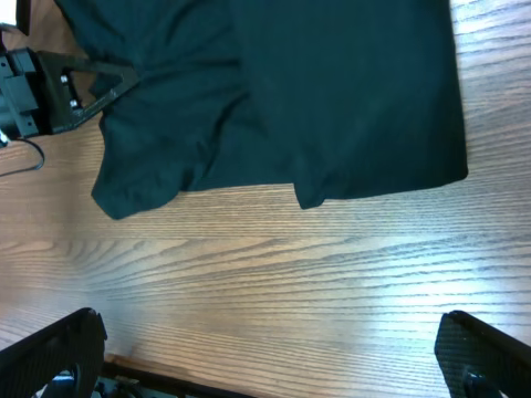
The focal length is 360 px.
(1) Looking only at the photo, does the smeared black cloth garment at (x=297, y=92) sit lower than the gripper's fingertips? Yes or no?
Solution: No.
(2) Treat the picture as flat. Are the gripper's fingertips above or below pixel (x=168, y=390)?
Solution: In the picture, the gripper's fingertips are above pixel (x=168, y=390).
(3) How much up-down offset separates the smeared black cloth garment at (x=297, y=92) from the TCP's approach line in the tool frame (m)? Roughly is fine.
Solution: A correction of 0.03 metres up.
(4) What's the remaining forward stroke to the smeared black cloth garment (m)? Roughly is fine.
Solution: Close to 0.21 metres.
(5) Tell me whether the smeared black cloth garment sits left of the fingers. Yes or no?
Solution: No
